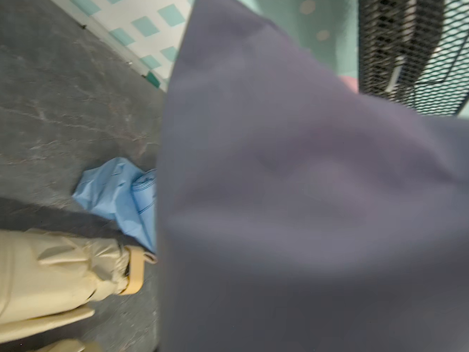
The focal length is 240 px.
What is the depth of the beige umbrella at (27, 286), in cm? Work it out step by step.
Real size ≈ 8.5 cm
Opposite edges: (12, 231), (40, 332)
Size in the image = √((40 − 12)² + (332 − 231)²) = 105 px
Depth = focal length × real size / size in the image = 240 × 8.5 / 105 = 19.4 cm
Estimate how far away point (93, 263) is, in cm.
24.7
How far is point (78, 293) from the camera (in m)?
0.228
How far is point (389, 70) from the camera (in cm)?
18.2
